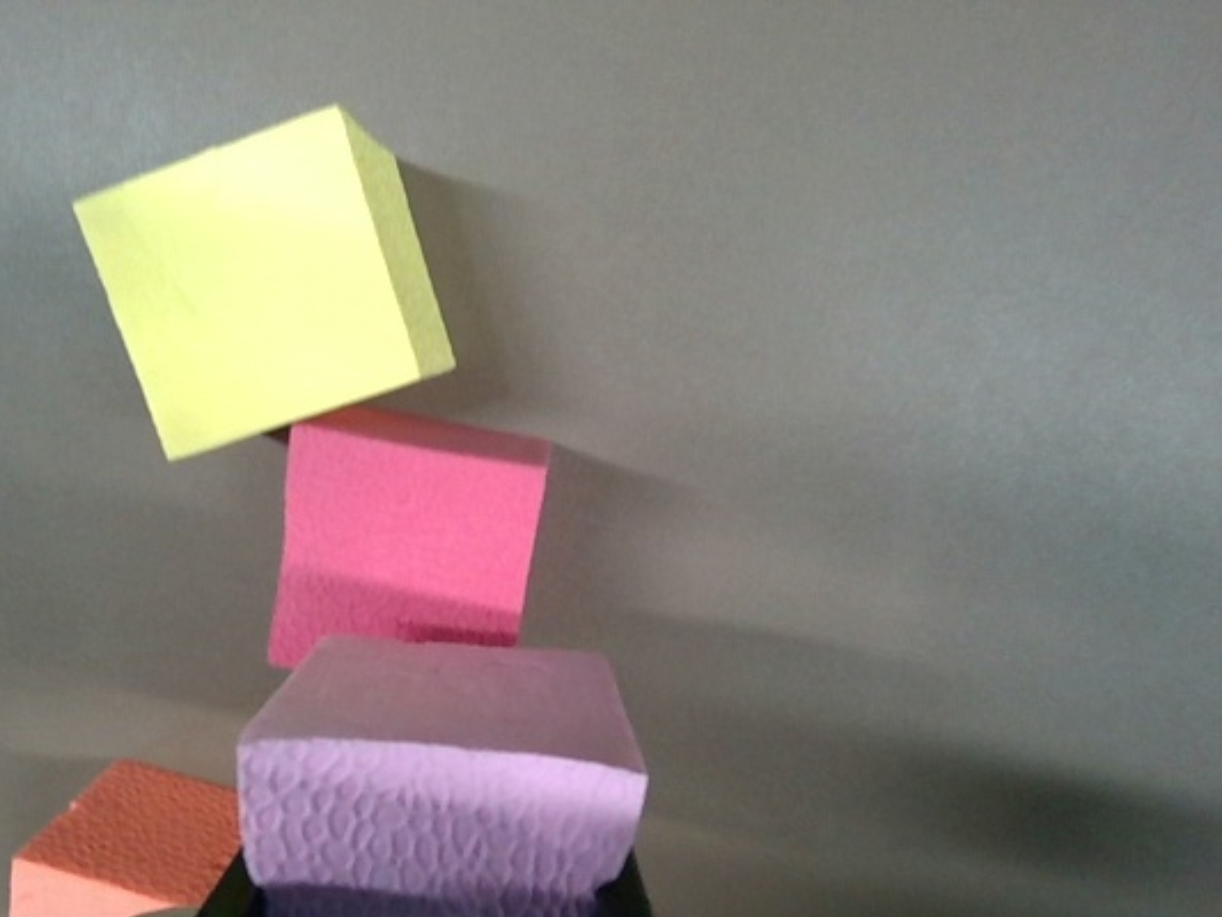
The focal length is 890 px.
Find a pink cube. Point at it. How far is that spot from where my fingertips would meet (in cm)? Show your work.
Where the fingertips would meet: at (439, 896), depth ≈ 16.4 cm
Pink cube: at (411, 542), depth ≈ 20.7 cm
Ahead = object depth - fingertip depth = 20.7 - 16.4 = 4.3 cm
Right of the fingertips ≈ -0.9 cm
Down from the fingertips ≈ -6.6 cm
Straight-line distance = √(ahead² + right² + down²) = √(4.3² + (-0.9)² + (-6.6)²) = 7.9 cm
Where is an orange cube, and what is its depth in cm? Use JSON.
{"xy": [124, 853], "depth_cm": 25.5}
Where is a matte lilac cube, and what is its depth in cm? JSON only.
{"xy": [439, 872], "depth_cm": 13.1}
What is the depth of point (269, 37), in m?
0.24
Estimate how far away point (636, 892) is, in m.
0.13
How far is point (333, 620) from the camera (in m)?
0.21
